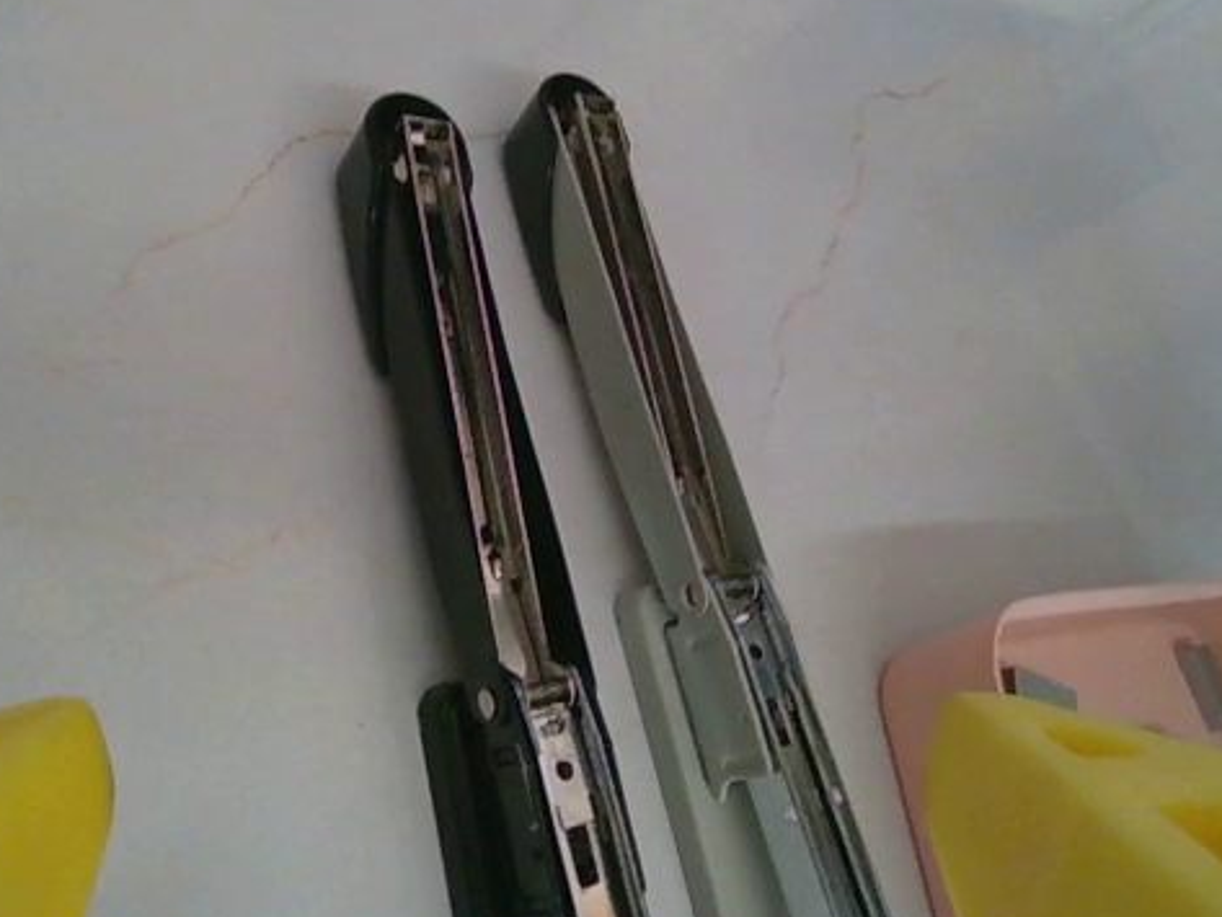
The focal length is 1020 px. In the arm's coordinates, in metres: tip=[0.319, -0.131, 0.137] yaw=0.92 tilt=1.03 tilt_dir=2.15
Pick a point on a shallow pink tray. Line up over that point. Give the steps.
Shallow pink tray: pixel (1109, 649)
Spot straight below the gripper: (202, 832)
Gap right in the picture ≈ 0.281 m
Gap up in the picture ≈ 0.060 m
Picture right, in the arm's axes = (cos(yaw), sin(yaw)) = (cos(0.92), sin(0.92)) = (0.606, 0.796)
Picture up, in the arm's axes = (-sin(yaw), cos(yaw)) = (-0.796, 0.606)
Move = gap right * picture right + gap up * picture up = 0.281 * (0.606, 0.796) + 0.060 * (-0.796, 0.606) = (0.123, 0.260) m
Target = tip + move = (0.319, -0.131) + (0.123, 0.260) = (0.442, 0.129) m
Length of the move = sqrt(0.123^2 + 0.260^2) = 0.288 m
Lined up before the move (within 0.02 m)? 0.288 >= 0.02, so no
